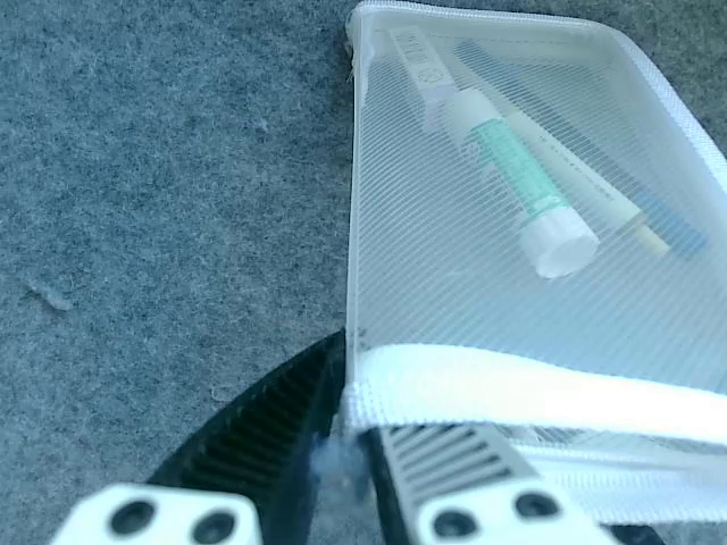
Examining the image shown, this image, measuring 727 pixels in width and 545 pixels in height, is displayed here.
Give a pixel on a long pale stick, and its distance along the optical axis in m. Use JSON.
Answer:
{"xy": [574, 165], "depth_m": 0.200}

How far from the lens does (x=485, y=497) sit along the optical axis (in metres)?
0.07

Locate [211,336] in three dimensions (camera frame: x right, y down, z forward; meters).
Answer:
(-0.073, 0.031, 0.247)

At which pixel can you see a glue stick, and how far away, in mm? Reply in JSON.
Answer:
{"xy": [517, 183], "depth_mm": 183}

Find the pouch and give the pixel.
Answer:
(500, 285)

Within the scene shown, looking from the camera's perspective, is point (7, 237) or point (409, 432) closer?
point (409, 432)

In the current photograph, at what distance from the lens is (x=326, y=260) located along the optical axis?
0.806ft

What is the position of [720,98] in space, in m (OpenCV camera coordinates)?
(0.165, -0.081, 0.237)

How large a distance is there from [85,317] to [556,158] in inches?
8.84

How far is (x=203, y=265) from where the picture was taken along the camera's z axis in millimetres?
247

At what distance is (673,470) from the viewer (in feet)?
0.39

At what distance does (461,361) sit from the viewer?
11.6 centimetres

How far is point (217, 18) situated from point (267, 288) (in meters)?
0.13

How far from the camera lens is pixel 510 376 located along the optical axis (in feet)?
0.37

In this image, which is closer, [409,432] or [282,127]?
[409,432]

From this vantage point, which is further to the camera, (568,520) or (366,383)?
(366,383)

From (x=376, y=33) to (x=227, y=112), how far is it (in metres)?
0.08

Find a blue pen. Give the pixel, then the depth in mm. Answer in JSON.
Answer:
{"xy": [673, 231], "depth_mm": 187}

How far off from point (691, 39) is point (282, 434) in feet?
0.85

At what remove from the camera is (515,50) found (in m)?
0.23

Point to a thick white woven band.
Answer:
(534, 392)

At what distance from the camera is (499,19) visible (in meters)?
0.23
